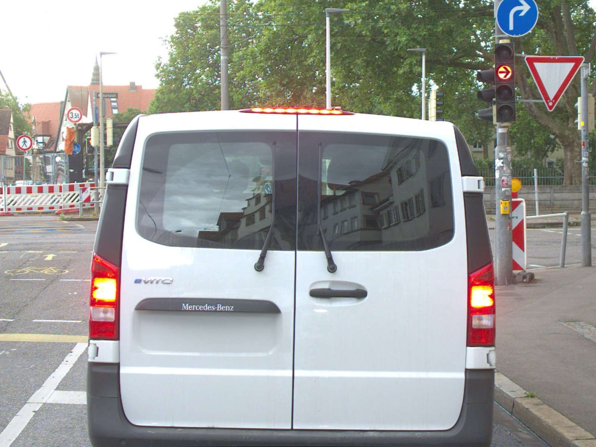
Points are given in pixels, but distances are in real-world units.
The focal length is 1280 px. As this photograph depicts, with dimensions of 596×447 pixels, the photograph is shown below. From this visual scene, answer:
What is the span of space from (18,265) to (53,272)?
1487 millimetres

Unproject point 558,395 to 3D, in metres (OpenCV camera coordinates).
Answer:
(1.84, 1.21, 9.07)

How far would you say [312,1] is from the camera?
147 feet

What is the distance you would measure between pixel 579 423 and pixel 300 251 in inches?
128

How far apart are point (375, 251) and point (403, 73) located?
45.2 metres

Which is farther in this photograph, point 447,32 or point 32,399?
point 447,32

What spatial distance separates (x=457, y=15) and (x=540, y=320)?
30.8 meters

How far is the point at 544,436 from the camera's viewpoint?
314 inches

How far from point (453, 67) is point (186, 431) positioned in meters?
53.2

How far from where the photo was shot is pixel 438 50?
48.4 m

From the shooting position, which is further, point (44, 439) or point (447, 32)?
point (447, 32)

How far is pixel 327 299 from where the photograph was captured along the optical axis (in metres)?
5.48

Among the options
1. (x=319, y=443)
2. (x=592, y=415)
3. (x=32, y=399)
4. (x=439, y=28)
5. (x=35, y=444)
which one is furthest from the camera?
(x=439, y=28)

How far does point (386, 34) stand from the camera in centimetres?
4896

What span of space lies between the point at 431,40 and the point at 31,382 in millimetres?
33380

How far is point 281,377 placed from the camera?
5479 mm

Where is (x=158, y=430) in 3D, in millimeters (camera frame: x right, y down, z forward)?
(-596, 879, 5442)

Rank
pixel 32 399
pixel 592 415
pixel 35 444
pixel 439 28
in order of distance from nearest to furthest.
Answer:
1. pixel 35 444
2. pixel 592 415
3. pixel 32 399
4. pixel 439 28

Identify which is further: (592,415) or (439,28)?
(439,28)

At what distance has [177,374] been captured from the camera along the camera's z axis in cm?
544

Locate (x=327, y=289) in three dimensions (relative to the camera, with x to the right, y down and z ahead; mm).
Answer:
(128, 278, 5443)

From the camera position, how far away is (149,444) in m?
5.39

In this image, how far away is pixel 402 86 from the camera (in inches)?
1948
